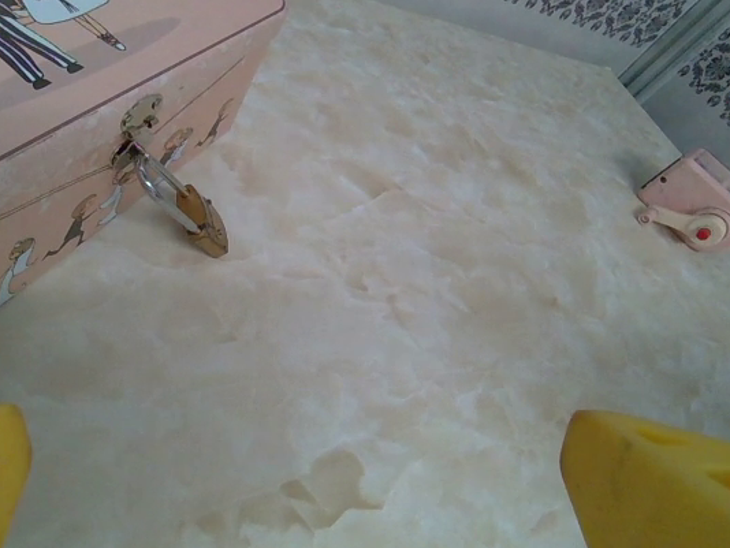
Question: What is the tin at (0, 112)'s position relative to the fingertips, in the tool frame?
[1] 0.09 m to the right, 0.04 m down, 0.09 m forward
[2] 0.09 m to the left, 0.04 m up, 0.09 m forward
[3] 0.09 m to the left, 0.04 m down, 0.09 m forward
[4] 0.09 m to the right, 0.04 m up, 0.09 m forward
Answer: 2

Question: From the wrist camera view, is the padlock at (200, 215) on the gripper's left side?
[1] No
[2] Yes
Answer: 2

Question: What's the z-distance of the padlock at (200, 215) from the camera?
[1] 0.25 m
[2] 0.07 m
[3] 0.17 m
[4] 0.11 m
Answer: 1

